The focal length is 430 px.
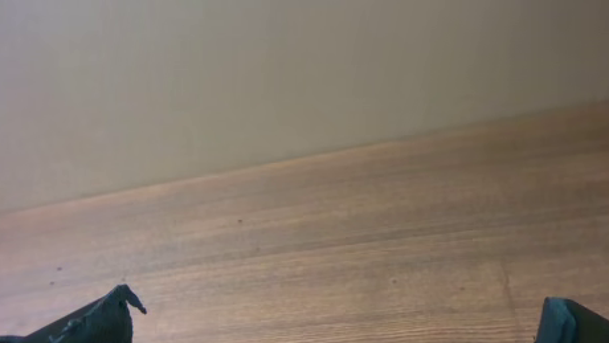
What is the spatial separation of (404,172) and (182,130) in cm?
34.9

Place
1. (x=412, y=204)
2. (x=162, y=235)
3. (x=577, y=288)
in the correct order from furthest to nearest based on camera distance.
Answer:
1. (x=162, y=235)
2. (x=412, y=204)
3. (x=577, y=288)

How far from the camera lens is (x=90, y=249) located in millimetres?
577

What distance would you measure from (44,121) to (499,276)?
2.258 feet

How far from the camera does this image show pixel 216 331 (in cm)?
37.6

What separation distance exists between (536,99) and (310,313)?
0.437 m

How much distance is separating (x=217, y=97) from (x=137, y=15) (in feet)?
0.495

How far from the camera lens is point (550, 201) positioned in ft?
1.298

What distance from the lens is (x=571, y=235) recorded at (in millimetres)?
351

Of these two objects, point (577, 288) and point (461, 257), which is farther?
point (461, 257)

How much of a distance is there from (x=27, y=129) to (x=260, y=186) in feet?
1.310

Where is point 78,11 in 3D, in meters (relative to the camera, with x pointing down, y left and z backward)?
(-0.220, 0.307, -0.607)

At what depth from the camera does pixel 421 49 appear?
22.08 inches

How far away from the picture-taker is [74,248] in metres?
0.593

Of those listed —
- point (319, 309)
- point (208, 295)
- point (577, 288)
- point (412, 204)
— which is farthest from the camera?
point (412, 204)

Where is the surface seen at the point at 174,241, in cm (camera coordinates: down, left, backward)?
(8.5, 15.6, -53.6)

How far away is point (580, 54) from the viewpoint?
53.1cm

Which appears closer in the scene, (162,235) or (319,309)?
(319,309)

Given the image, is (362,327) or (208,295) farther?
(208,295)

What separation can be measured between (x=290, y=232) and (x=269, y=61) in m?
0.253

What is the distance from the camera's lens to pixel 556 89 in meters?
0.557

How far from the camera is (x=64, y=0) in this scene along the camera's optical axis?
0.603m

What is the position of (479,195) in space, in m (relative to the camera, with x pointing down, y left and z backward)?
(0.025, -0.186, -0.440)
